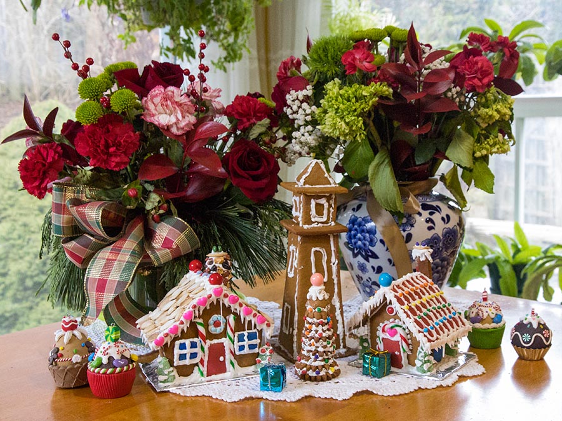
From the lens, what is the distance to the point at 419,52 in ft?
3.29

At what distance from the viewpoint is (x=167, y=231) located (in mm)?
929

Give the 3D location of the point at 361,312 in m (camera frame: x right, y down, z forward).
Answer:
(0.12, 0.15, 0.92)

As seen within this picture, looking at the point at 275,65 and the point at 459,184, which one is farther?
the point at 275,65

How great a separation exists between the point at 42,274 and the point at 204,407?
128 centimetres

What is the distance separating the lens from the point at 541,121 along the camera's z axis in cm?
224

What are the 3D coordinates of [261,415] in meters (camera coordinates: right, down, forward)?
(-0.02, 0.26, 0.79)

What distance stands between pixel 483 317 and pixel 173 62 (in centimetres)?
136

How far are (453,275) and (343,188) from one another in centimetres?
130

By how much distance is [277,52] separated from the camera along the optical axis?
213 cm

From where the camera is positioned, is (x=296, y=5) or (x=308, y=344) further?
(x=296, y=5)

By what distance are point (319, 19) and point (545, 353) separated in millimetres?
1417

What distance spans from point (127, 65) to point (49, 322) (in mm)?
1188

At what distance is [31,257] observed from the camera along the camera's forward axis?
189 centimetres

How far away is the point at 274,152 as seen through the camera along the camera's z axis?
1125 millimetres

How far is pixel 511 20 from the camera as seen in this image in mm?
2261

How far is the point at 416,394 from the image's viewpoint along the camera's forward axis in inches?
33.4

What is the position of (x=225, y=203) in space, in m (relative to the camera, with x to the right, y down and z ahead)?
(-0.09, -0.01, 1.04)

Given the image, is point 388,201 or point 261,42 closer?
point 388,201

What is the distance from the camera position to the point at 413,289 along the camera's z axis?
911mm

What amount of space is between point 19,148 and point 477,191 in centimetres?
162

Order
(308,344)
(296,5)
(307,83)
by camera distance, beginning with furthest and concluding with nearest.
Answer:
(296,5) → (307,83) → (308,344)

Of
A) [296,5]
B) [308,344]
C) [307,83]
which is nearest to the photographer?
[308,344]
